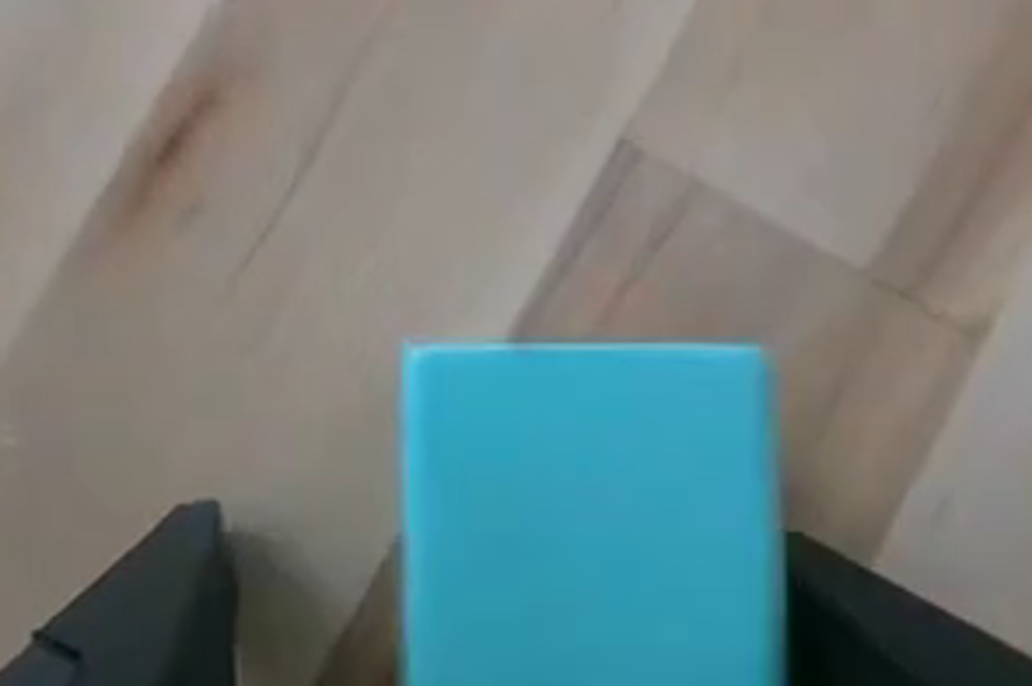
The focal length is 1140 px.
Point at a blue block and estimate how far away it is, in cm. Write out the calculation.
Pixel: (592, 540)
Edges: (404, 542), (778, 542)
Apparent size = 778 - 404 = 374 px
Actual size: about 2.8 cm
Distance = focal length * actual size / apparent size = 1140 * 2.8 / 374 = 8.5 cm
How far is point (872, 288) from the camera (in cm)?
11.6
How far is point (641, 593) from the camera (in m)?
0.084
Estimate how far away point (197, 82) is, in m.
0.116
